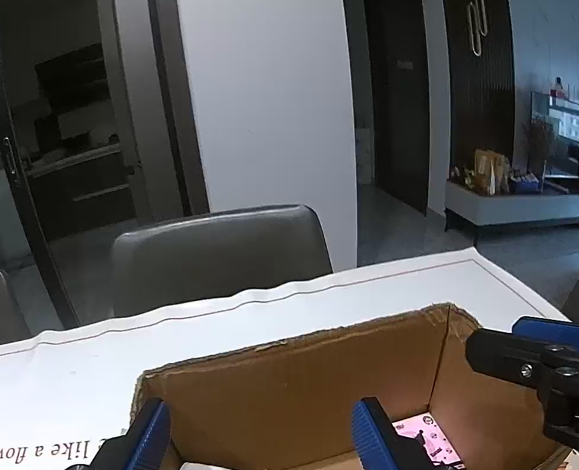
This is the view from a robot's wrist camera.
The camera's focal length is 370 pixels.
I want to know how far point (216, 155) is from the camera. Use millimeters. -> 1277
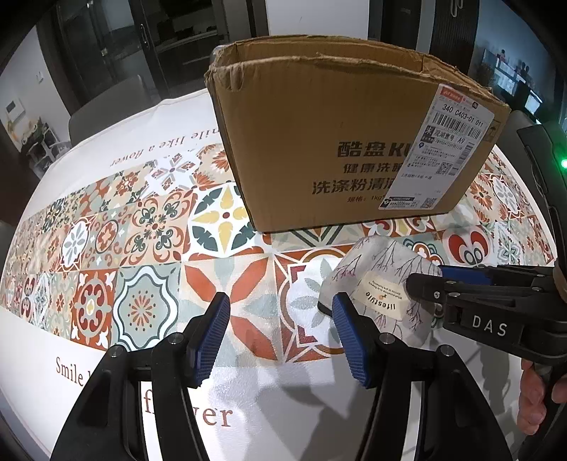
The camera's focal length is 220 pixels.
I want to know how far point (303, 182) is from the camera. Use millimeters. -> 149
